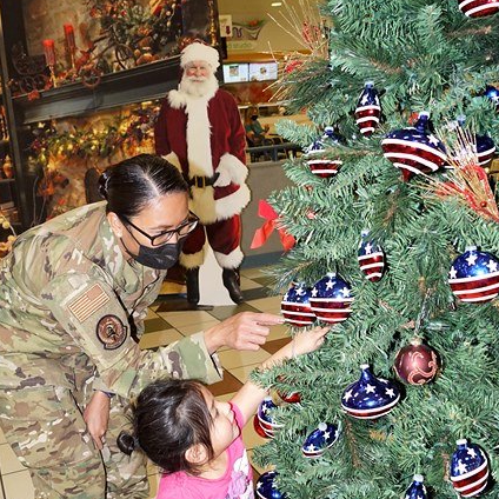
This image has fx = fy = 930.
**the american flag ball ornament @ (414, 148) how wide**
0.13m, roughly.

